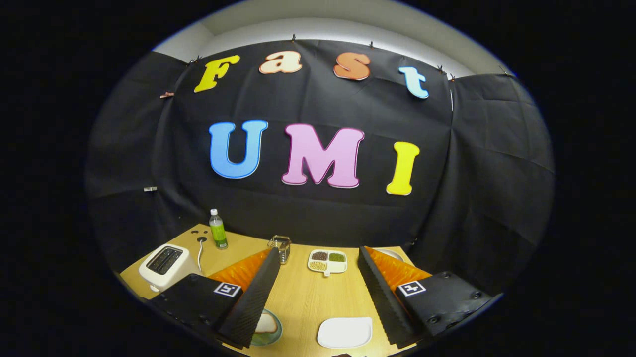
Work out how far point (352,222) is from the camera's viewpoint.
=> Approximately 77.9 centimeters
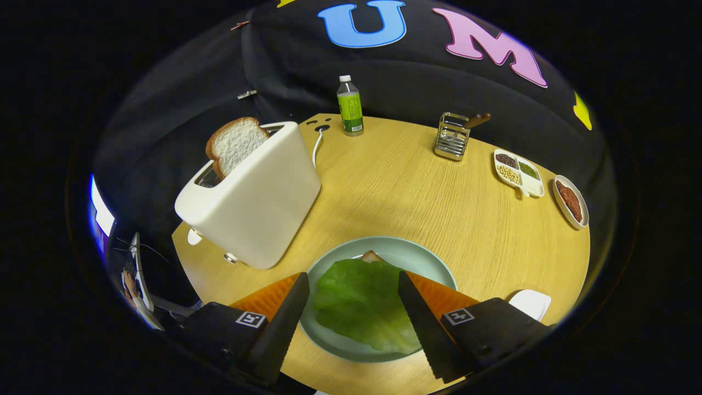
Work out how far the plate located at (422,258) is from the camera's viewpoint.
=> Approximately 22.1 centimeters
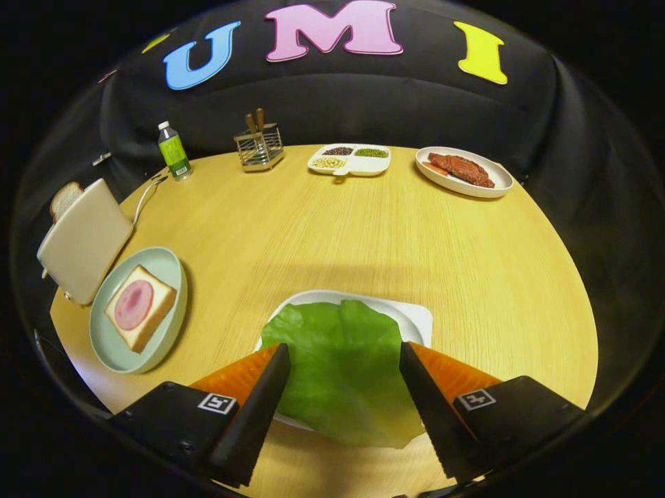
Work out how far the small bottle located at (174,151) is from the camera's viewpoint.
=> Approximately 45.3 centimeters
